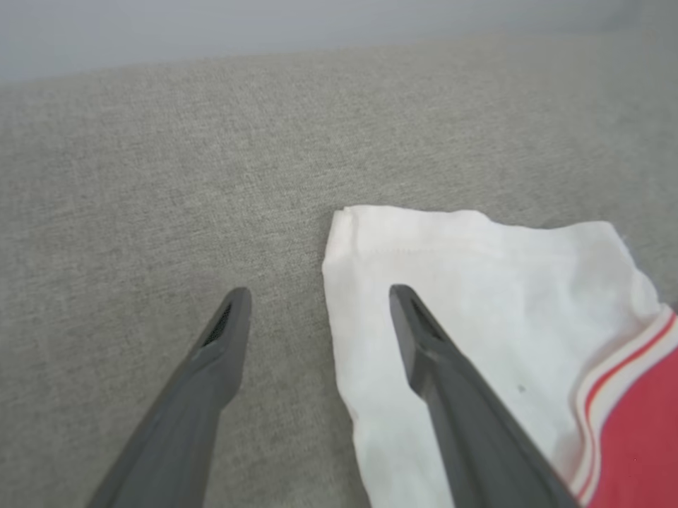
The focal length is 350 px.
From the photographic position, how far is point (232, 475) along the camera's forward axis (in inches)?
5.02

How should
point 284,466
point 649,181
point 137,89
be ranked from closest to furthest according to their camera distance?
point 284,466 → point 137,89 → point 649,181

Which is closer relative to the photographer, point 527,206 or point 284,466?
point 284,466

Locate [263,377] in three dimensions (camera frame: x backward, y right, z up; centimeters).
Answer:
(-14.1, -3.1, -5.0)

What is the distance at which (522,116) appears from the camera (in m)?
0.239

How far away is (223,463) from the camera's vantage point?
12.8cm

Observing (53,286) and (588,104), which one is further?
(588,104)

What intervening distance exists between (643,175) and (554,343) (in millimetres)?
170

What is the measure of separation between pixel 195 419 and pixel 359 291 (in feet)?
0.299

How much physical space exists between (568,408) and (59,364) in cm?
20.7

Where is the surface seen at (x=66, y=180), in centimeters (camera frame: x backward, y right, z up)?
(-15.7, -13.0, 3.5)

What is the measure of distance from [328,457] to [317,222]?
10.1cm

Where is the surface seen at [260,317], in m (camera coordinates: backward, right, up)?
(-0.150, -0.034, -0.027)

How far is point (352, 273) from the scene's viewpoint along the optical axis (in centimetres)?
15.4

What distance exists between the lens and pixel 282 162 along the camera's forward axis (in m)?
0.179

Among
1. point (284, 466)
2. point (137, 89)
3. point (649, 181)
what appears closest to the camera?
point (284, 466)

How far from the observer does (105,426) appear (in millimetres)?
125

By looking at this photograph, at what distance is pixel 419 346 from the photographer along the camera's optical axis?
0.266 ft

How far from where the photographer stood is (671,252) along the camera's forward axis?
21.7cm

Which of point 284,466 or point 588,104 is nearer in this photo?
point 284,466

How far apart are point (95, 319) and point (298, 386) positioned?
0.087 m

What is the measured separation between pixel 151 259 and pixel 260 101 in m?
0.105

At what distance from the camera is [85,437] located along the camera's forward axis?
122 millimetres
